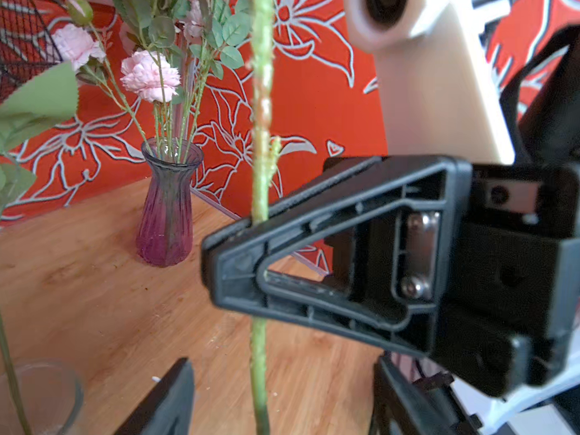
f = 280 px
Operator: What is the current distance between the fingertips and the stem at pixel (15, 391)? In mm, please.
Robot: about 219 mm
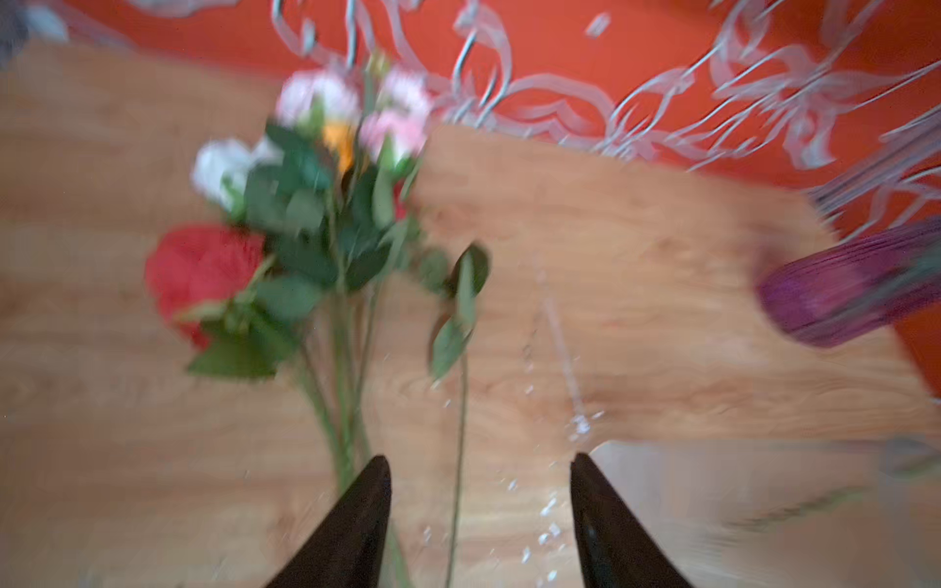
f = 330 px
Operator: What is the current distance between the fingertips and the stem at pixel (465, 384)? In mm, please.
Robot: about 206 mm
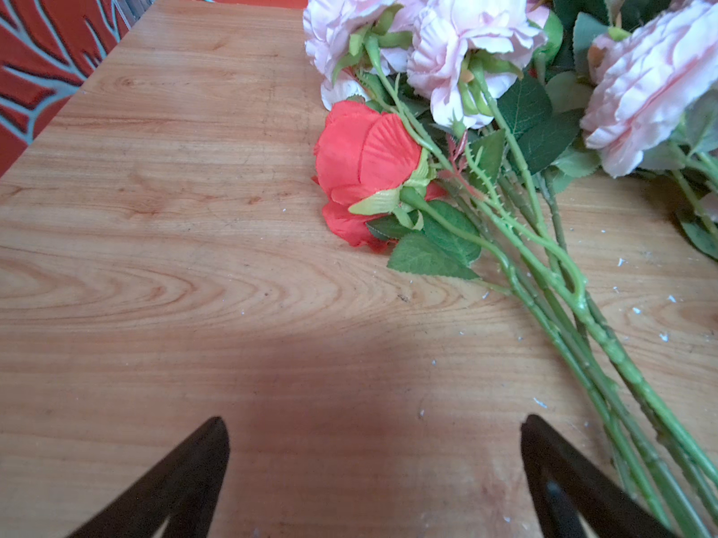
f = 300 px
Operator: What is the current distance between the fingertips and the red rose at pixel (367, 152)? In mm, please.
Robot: about 131 mm
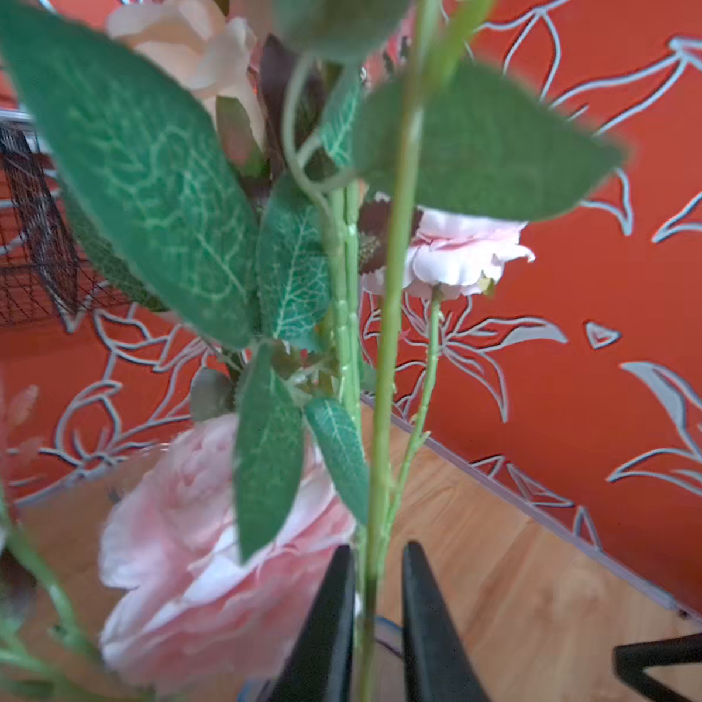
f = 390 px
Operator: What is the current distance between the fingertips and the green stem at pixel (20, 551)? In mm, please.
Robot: about 93 mm
